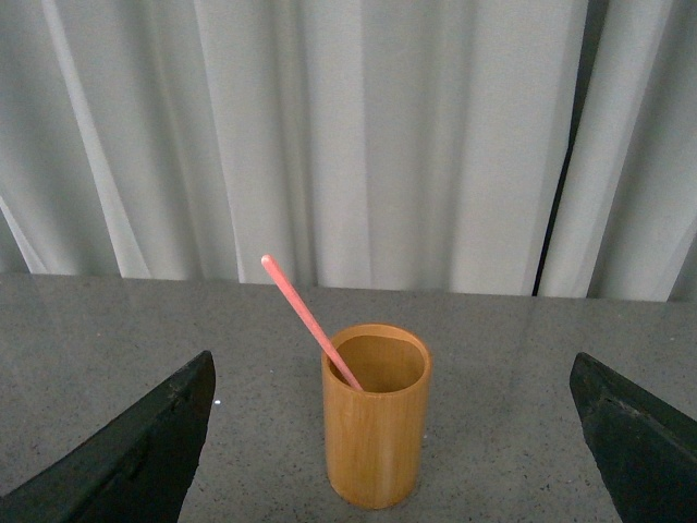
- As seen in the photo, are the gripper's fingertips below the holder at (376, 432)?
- No.
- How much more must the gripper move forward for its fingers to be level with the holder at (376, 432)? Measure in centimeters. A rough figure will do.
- For the fingertips to be even with the holder at (376, 432), the arm must advance 13 cm.
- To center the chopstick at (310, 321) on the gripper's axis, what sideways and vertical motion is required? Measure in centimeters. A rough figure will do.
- Aligning the claw with the chopstick at (310, 321) in the end effector's frame takes 4 cm left and 12 cm down.
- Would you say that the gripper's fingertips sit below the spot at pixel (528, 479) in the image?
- No.
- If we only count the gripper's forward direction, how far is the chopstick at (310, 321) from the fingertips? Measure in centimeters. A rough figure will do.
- Along the gripper's pointing direction, the chopstick at (310, 321) lies ahead of the fingertips by 17 cm.
